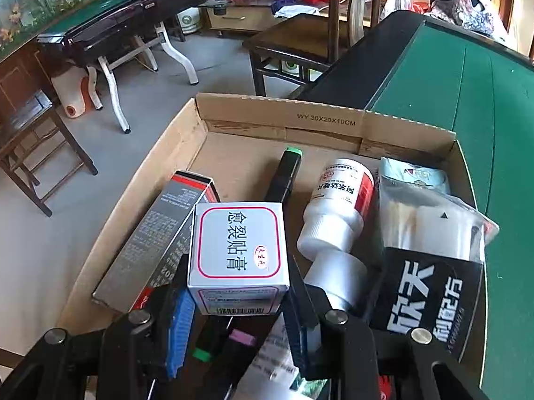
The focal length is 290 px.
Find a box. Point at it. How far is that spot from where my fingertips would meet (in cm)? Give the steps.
Where the fingertips would meet: pixel (240, 267), depth ≈ 12.9 cm
Box: pixel (239, 251), depth ≈ 9.8 cm
Ahead = object depth - fingertip depth = 9.8 - 12.9 = -3.1 cm
Right of the fingertips ≈ -0.1 cm
Down from the fingertips ≈ -1.5 cm
Distance = √(ahead² + right² + down²) = √((-3.1)² + (-0.1)² + (-1.5)²) = 3.4 cm
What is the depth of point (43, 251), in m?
1.19
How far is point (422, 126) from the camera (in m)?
0.16
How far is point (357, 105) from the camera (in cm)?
25.0
